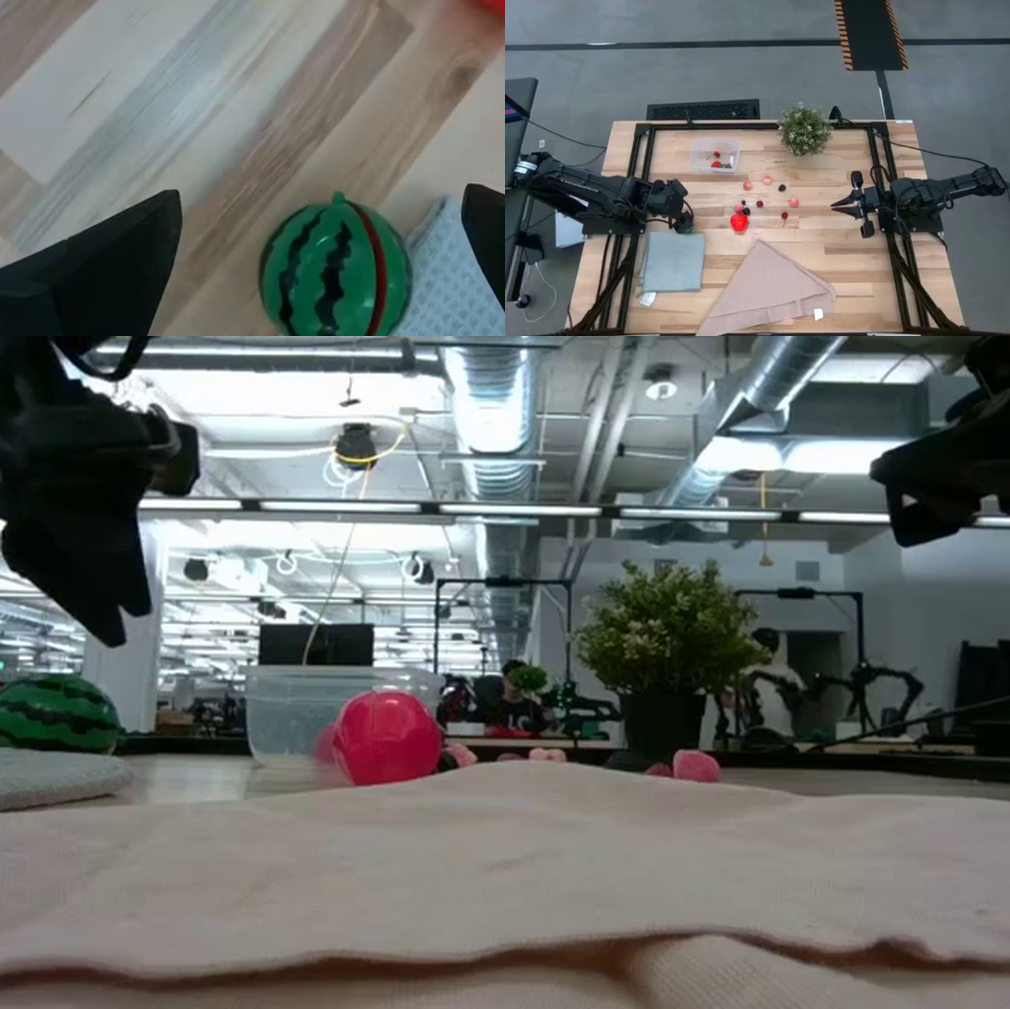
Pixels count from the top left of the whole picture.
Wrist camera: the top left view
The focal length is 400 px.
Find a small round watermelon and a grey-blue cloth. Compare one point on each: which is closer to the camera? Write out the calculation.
Small round watermelon: at (335, 277), depth ≈ 15.3 cm
Grey-blue cloth: at (446, 292), depth ≈ 20.0 cm
Compare the depths: 15.3 < 20.0
Closer to the camera: small round watermelon
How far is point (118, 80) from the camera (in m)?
0.20
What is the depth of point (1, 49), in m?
0.19
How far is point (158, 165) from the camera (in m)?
0.20
